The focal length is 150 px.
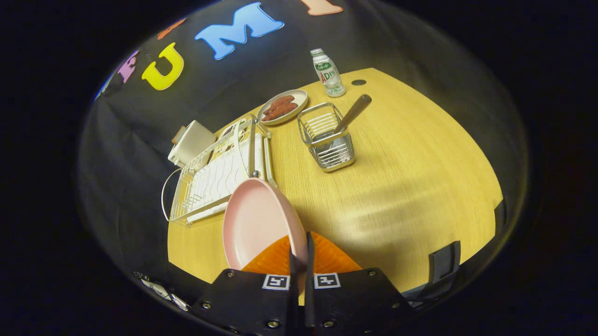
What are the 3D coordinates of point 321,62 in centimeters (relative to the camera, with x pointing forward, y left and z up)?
(29.7, -4.8, 33.9)

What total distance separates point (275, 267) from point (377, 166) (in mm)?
241

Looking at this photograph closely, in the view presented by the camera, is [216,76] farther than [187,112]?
No

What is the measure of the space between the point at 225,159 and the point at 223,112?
1.192ft

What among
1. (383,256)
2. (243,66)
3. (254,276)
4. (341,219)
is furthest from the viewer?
(243,66)

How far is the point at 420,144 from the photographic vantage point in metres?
0.226

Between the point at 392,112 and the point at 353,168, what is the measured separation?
20.2cm

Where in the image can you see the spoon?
[352, 113]

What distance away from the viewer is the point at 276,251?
0.102 m

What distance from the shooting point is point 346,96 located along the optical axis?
1.293ft

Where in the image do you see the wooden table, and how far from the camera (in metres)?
(397, 186), 0.213 metres

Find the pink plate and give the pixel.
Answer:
(255,222)

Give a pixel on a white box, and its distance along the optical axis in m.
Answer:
(190, 142), 0.463 m

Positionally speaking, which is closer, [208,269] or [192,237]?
[208,269]

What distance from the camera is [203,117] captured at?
60.9 centimetres

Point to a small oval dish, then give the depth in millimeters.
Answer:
(283, 106), 469 millimeters

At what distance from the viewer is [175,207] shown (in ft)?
1.170

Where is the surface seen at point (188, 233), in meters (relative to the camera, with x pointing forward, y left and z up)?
(0.388, 0.412, -0.244)

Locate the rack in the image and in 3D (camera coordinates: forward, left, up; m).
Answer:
(215, 180), at (0.430, 0.281, -0.023)

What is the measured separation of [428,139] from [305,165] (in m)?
0.271

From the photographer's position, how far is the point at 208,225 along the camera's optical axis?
0.356 meters

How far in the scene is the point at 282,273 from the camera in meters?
0.075

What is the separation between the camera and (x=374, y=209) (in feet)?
0.698
